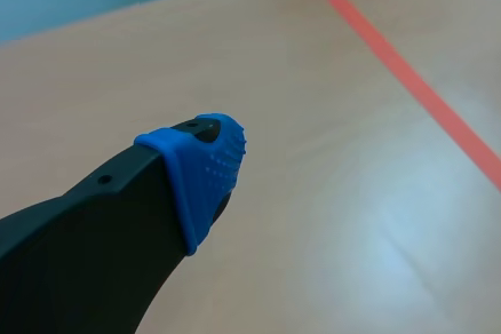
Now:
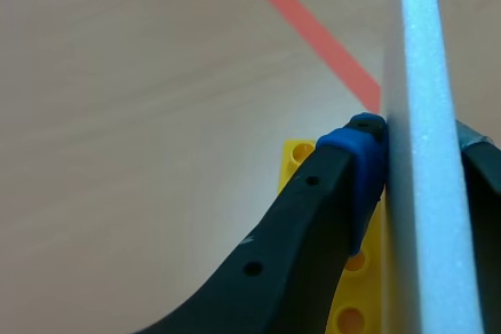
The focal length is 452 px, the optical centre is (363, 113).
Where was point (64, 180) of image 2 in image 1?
[253, 204]
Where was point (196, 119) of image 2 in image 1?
[337, 160]
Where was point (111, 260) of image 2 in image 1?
[289, 261]
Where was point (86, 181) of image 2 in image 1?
[267, 205]
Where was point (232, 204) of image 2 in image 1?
[367, 224]
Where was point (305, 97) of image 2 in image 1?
[417, 143]
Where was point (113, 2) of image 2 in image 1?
[270, 70]
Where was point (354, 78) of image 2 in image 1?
[453, 126]
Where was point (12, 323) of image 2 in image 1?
[234, 297]
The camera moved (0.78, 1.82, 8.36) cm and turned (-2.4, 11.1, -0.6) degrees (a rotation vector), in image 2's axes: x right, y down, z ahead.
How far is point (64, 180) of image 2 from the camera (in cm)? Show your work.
Match in image 1: (253, 204)
Lens distortion: small
With the camera's turn undone = (253, 204) rotated by (2.4, -11.1, 0.6) degrees = (155, 188)
Parallax in x = 155 − 64 = 91 px
Pixels from centre = 155 − 363 = -208 px
Depth = (focal length × move right − pixels from centre × move ahead) ÷ parallax = (452 × 0.78 − (-208) × 8.36) ÷ 91 = (352.56 − (-1738.88)) ÷ 91 = 2091.44 ÷ 91 = 23.0 cm
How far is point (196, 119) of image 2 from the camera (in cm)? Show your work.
Match in image 1: (337, 160)
Lens distortion: small
With the camera's turn undone = (337, 160) rotated by (2.4, -11.1, 0.6) degrees = (247, 141)
Parallax in x = 247 − 196 = 51 px
Pixels from centre = 247 − 363 = -116 px
Depth = (focal length × move right − pixels from centre × move ahead) ÷ parallax = (452 × 0.78 − (-116) × 8.36) ÷ 51 = (352.56 − (-969.76)) ÷ 51 = 1322.32 ÷ 51 = 25.9 cm
